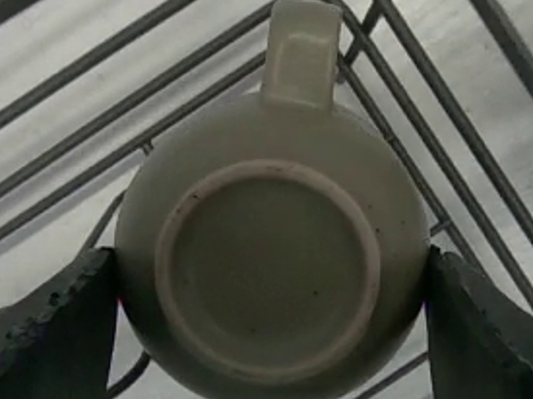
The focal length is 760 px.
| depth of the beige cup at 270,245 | 13.3cm |
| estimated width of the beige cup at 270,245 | 5.6cm |
